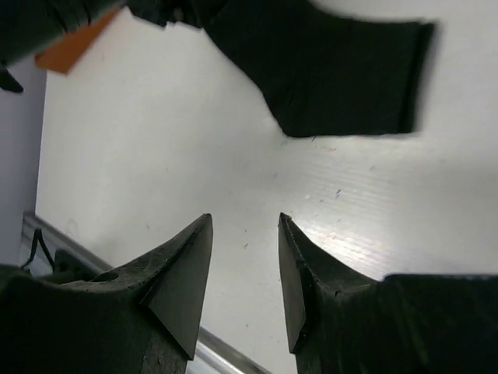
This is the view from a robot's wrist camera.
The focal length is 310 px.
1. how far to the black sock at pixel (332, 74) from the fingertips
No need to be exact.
That's about 0.16 meters.
